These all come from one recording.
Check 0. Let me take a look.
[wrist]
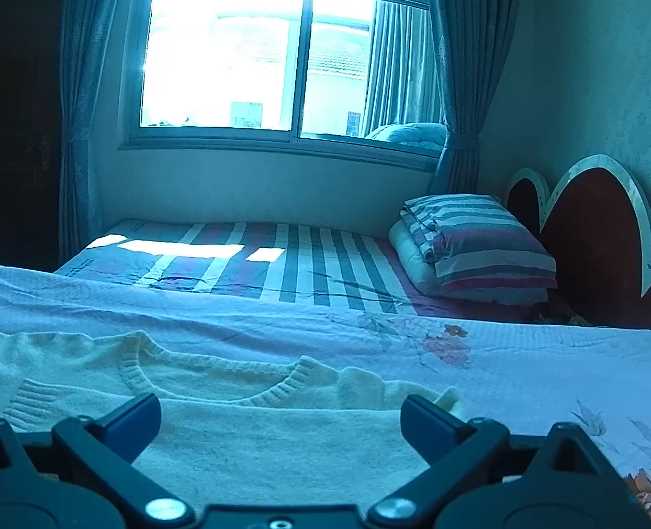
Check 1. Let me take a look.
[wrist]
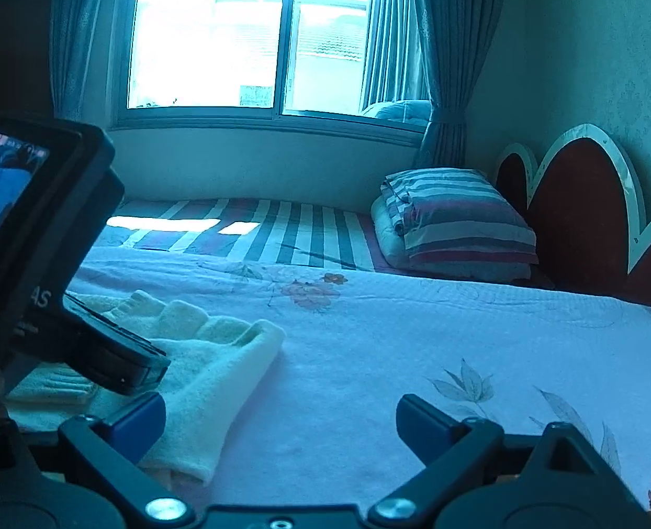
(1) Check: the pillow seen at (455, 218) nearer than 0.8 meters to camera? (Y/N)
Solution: N
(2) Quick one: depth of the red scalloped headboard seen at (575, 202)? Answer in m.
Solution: Looks like 1.19 meters.
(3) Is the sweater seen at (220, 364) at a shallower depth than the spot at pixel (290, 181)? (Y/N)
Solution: Y
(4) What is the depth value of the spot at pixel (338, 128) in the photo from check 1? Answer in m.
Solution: Estimated at 1.85 meters.
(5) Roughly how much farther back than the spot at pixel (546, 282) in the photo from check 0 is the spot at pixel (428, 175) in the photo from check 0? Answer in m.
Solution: Around 0.69 meters, I think.
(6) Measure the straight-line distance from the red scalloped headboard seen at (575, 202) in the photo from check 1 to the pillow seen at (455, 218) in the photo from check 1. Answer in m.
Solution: Just about 0.49 meters.
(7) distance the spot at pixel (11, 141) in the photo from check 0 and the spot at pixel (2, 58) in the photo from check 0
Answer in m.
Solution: They're about 0.53 meters apart.
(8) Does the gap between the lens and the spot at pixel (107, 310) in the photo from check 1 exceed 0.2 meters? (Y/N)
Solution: Y
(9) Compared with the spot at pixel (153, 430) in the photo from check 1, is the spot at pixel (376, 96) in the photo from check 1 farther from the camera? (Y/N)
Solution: Y
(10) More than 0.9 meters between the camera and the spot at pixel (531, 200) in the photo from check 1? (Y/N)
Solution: Y
